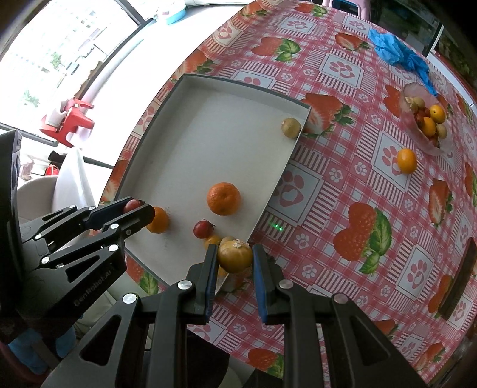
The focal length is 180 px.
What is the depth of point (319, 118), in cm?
22.9
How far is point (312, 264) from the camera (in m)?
0.214
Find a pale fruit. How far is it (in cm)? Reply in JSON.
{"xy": [290, 126], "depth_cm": 21.2}
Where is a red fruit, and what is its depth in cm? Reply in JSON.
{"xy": [202, 229], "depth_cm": 23.1}
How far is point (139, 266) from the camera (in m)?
0.278
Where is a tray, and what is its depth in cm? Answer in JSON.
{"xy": [214, 129], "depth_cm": 26.2}
